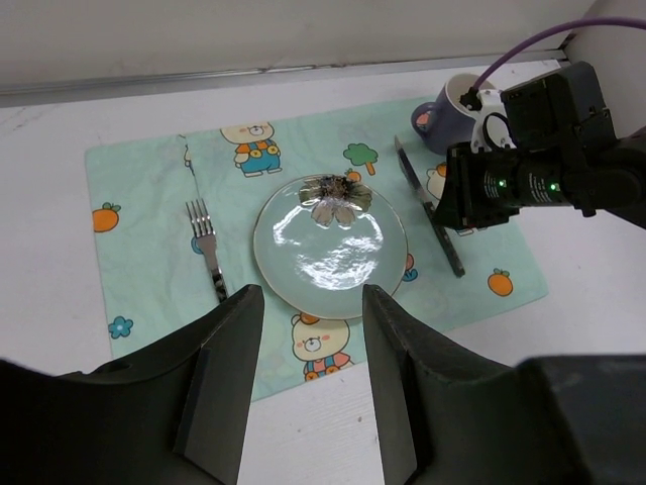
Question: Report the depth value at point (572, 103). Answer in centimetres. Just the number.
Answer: 31.1

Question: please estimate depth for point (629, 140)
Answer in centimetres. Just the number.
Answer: 30.6

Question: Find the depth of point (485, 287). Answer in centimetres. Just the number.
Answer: 54.1

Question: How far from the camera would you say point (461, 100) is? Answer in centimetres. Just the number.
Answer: 52.3

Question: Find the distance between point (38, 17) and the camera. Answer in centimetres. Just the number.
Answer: 45.7

